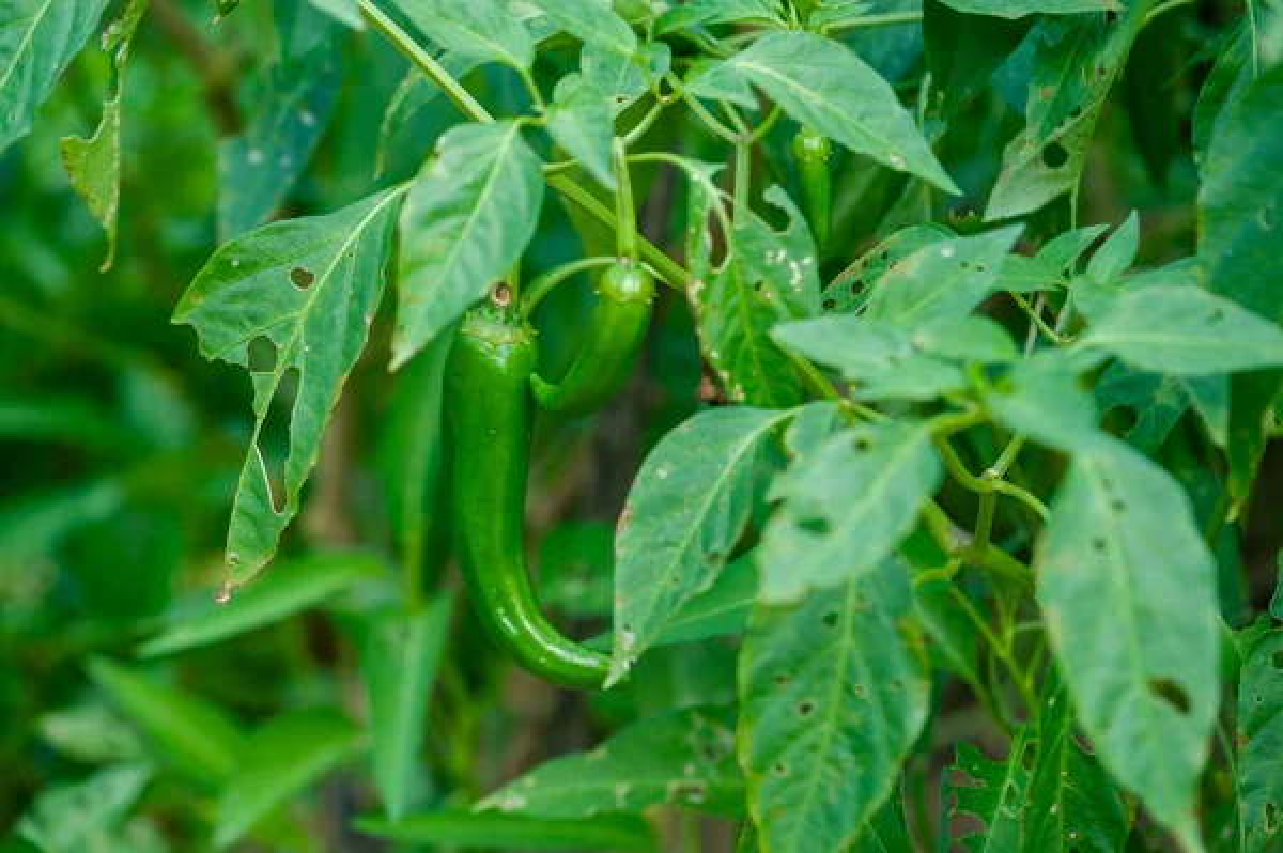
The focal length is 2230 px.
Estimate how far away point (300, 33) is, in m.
0.730
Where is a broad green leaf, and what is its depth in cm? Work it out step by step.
Location: (302, 334)
Edges: (238, 582), (319, 219)
Size in the image = sqrt((319 - 238)^2 + (582 - 219)^2) = 372 px
True size ≈ 9.7 cm
Depth = focal length * true size / size in the image = 2230 * 9.7 / 372 = 58.1 cm
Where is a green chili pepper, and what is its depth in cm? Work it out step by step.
Location: (501, 490)
Edges: (475, 311), (535, 674)
Size in the image = sqrt((535 - 475)^2 + (674 - 311)^2) = 368 px
True size ≈ 10.2 cm
Depth = focal length * true size / size in the image = 2230 * 10.2 / 368 = 61.8 cm
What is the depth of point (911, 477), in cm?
46.4
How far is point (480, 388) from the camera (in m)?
0.609
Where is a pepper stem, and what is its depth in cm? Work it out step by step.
Location: (625, 202)
Edges: (619, 137), (629, 259)
Size in the image = sqrt((629 - 619)^2 + (259 - 137)^2) = 122 px
True size ≈ 3.0 cm
Depth = focal length * true size / size in the image = 2230 * 3.0 / 122 = 54.8 cm
